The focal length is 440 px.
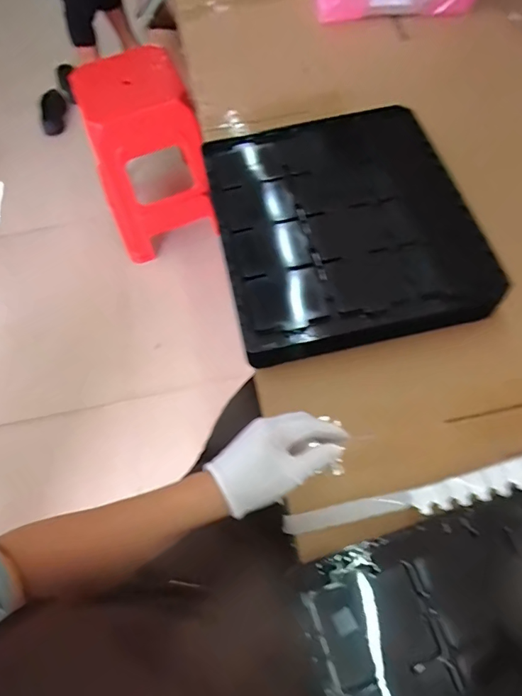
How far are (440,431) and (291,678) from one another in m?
0.31

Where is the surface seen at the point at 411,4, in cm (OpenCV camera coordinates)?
(29.0, -66.5, 85.4)

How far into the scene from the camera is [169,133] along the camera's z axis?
4.209 ft

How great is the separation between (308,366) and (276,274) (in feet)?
0.42

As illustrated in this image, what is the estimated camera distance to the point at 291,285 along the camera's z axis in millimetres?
572

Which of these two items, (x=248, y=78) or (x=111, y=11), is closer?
(x=248, y=78)

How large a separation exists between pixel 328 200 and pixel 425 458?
36.9cm

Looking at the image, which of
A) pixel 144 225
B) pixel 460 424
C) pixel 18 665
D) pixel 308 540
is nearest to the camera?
pixel 18 665

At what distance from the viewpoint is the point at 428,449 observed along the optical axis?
537mm

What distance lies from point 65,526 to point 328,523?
0.27 meters

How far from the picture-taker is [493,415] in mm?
540

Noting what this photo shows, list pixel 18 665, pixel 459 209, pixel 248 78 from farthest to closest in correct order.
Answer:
pixel 248 78 > pixel 459 209 > pixel 18 665

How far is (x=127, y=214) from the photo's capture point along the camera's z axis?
4.617 feet

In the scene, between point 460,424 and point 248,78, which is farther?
point 248,78

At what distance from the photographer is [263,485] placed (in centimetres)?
39.9

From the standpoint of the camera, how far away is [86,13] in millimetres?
1511

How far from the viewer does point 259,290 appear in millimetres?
570

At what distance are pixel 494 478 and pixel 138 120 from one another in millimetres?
1155

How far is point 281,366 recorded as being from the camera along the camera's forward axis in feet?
1.92

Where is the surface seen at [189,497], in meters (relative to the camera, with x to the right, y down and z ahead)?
(-0.066, 0.138, 0.406)

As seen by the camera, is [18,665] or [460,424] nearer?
[18,665]

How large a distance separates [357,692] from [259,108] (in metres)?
0.93

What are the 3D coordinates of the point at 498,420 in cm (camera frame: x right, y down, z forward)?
(28.9, 8.8, 53.6)
